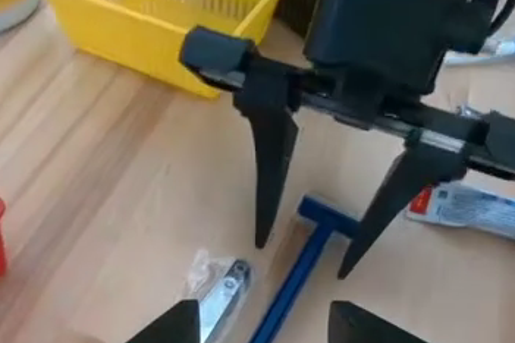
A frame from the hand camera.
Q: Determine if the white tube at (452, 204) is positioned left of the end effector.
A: no
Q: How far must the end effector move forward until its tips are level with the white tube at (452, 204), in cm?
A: 17.9 centimetres
